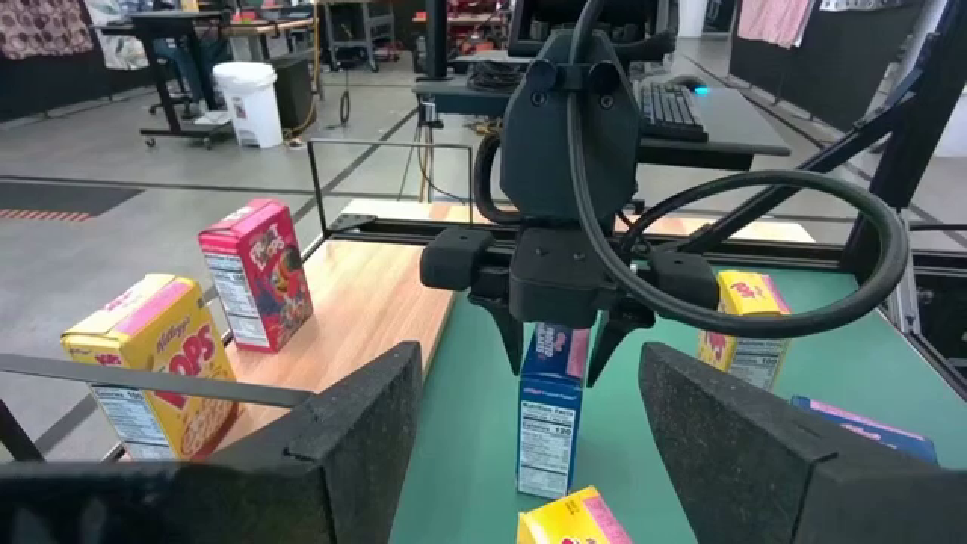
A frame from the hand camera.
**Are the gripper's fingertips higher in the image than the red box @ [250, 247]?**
no

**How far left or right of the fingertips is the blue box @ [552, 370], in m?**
right: 0.031

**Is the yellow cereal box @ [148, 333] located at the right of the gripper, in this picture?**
no

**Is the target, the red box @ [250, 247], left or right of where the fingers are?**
left

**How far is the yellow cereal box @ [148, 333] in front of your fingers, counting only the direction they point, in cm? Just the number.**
16.9

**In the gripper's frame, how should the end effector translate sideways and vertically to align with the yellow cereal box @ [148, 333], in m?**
left: 0.218; down: 0.078

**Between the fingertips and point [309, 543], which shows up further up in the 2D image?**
the fingertips

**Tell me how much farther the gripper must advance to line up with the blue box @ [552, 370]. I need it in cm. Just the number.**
18.4

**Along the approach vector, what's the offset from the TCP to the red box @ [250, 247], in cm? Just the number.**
29.4

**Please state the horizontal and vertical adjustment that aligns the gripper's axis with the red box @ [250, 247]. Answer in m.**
left: 0.210; down: 0.061

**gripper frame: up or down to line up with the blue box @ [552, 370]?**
down

